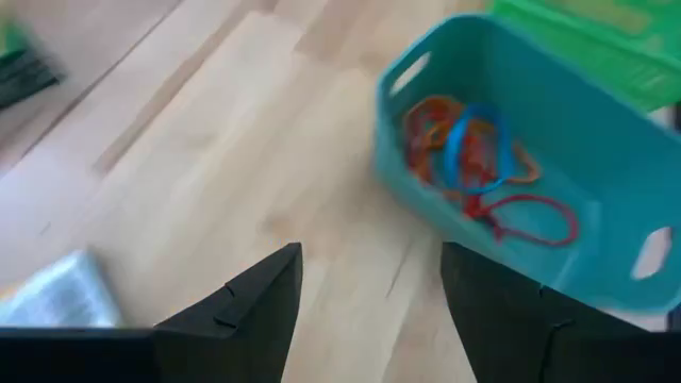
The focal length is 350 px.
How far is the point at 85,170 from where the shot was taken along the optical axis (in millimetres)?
184

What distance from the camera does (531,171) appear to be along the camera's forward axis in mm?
213

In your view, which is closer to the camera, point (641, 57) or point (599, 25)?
point (641, 57)

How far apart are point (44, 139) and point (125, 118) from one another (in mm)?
42

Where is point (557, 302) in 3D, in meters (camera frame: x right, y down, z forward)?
(0.042, 0.021, 0.067)

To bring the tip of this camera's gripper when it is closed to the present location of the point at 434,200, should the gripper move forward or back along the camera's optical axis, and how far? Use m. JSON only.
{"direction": "forward", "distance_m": 0.055}

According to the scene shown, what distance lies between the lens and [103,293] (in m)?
0.154

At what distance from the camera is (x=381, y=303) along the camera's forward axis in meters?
0.176

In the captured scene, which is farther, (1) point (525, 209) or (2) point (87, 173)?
(1) point (525, 209)

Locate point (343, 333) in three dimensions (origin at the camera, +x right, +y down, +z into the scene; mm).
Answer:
(0, 68, 168)

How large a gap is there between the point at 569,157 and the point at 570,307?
173mm

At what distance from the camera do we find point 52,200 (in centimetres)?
17.6

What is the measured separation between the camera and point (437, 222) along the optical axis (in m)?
0.183

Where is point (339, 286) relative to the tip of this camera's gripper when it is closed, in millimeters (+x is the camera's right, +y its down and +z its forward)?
(-12, 28, 67)

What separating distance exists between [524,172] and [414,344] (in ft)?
0.407

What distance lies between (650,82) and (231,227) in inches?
10.43

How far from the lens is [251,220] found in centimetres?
18.4

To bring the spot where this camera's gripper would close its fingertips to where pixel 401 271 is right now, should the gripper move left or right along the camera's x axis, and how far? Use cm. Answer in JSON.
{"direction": "right", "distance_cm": 2.1}

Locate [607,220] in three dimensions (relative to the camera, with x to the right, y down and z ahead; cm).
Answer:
(15.2, 1.5, 19.7)

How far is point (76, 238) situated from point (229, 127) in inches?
3.81

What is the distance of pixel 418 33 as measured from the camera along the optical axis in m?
0.258

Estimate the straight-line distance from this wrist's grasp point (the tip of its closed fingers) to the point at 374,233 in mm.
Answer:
81

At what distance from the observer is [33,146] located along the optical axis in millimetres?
186

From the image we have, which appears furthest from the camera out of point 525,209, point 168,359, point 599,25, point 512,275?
point 599,25

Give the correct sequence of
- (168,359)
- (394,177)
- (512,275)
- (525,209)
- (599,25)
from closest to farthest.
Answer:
(168,359)
(512,275)
(394,177)
(525,209)
(599,25)

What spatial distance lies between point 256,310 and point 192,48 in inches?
8.55
